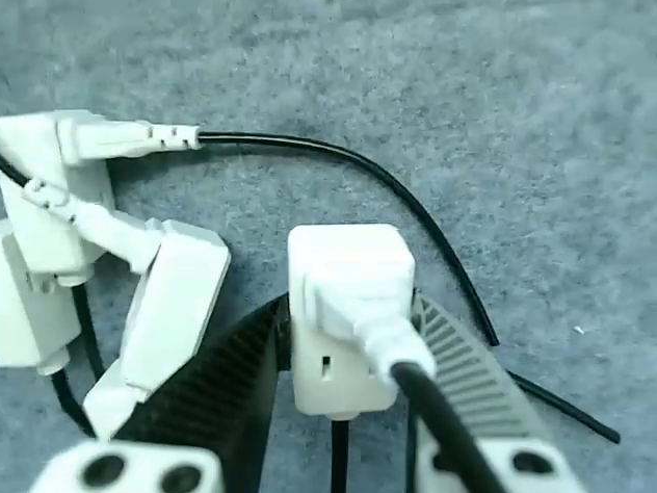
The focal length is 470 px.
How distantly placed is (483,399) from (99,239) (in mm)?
109

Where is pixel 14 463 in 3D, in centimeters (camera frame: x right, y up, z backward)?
(-14.4, -9.9, -21.4)

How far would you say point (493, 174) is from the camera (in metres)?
0.145

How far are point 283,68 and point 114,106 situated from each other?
0.192 feet

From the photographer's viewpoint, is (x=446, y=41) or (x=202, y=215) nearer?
(x=446, y=41)

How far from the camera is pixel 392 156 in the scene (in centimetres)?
14.8

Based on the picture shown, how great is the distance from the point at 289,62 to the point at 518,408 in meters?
0.114

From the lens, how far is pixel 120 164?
0.532 feet

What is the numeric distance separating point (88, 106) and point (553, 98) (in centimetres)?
14.6

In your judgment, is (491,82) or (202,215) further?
(202,215)

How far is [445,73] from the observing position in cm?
13.9

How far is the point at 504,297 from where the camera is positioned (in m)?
0.157

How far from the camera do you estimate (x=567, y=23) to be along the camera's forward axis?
0.428 ft

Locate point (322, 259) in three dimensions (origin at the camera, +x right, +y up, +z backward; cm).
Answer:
(-0.1, -0.3, -11.2)

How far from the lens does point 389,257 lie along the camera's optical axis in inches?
4.34

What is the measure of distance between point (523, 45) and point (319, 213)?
78mm

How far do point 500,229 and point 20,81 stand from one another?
6.55 inches

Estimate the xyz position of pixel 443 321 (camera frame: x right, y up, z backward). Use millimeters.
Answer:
(29, -19, -117)

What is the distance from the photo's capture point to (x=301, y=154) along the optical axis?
15.2 cm

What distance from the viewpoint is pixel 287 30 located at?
142 millimetres

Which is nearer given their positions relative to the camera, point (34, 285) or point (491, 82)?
point (491, 82)
